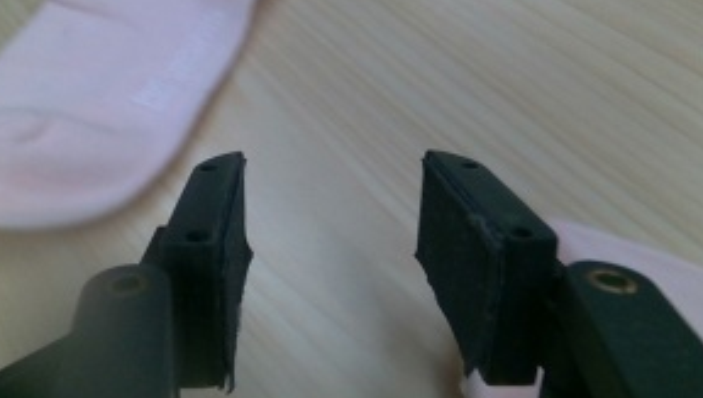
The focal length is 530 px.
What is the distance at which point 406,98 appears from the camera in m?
0.17

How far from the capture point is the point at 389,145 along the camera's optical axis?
0.16 meters

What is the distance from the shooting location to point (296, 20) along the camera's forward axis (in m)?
0.18

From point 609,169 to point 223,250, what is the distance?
12.7 centimetres

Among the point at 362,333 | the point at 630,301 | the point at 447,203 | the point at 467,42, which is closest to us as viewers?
the point at 630,301

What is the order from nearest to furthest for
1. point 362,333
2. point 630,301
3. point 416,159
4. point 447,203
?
point 630,301
point 447,203
point 362,333
point 416,159

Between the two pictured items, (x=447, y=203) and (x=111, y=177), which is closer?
(x=447, y=203)

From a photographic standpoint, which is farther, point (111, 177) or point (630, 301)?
point (111, 177)

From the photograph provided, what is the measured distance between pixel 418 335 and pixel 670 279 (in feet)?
0.22

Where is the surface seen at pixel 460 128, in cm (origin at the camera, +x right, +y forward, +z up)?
(3.3, 16.6, 2.2)

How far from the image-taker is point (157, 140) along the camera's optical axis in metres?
0.16

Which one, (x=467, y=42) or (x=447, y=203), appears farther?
(x=467, y=42)

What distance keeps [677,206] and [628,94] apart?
0.04 metres

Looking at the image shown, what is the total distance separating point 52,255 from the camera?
0.14 m

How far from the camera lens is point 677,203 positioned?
15.7 centimetres

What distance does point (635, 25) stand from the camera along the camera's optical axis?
0.19m

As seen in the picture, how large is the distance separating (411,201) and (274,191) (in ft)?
0.13

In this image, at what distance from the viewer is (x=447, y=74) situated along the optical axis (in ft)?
0.58

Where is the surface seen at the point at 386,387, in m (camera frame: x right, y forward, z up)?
(0.008, 0.130, -0.044)

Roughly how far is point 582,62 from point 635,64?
0.66 inches

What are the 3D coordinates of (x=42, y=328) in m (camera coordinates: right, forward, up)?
(-0.081, 0.133, -0.034)

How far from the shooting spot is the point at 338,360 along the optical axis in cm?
13.2

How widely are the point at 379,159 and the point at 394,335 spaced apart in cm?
5.1
